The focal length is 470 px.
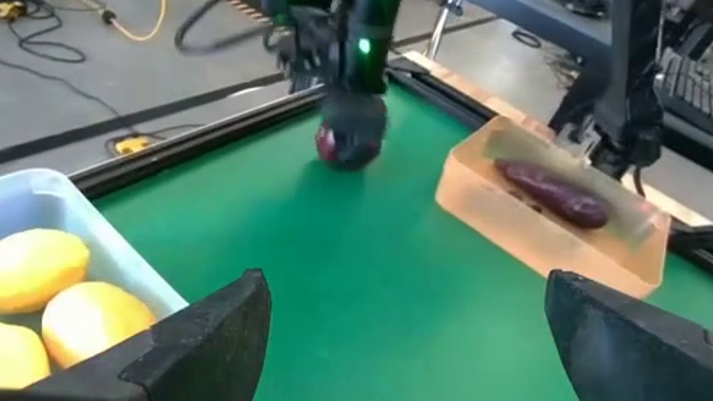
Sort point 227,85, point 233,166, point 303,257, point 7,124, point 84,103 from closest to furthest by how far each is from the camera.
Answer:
point 303,257
point 233,166
point 7,124
point 84,103
point 227,85

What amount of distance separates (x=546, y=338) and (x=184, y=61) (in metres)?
2.367

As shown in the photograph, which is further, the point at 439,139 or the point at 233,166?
the point at 439,139

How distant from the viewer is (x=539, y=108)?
319.1 centimetres

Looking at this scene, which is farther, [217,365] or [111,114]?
[111,114]

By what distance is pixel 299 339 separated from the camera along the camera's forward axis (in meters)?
0.370

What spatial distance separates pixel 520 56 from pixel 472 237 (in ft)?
12.581

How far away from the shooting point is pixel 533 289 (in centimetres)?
49.4

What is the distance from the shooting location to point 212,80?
2338mm

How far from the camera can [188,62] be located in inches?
94.01

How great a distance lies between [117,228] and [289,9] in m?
0.246

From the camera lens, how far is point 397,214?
52.5cm

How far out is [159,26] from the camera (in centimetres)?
259.2

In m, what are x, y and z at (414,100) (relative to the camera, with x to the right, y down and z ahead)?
(0.095, -0.162, 0.758)

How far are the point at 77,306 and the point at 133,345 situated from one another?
0.841 ft

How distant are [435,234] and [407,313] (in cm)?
12.4

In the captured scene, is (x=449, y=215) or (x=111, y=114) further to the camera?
(x=111, y=114)

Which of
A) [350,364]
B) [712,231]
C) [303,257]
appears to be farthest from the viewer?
[712,231]

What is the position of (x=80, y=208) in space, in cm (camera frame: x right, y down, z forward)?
(-19.3, 0.6, 33.0)

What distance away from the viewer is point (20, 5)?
233.8cm

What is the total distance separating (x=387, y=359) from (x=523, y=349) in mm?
139

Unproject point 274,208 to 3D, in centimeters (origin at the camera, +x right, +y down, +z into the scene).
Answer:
(-8.2, 0.8, 47.5)

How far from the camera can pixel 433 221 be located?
532mm
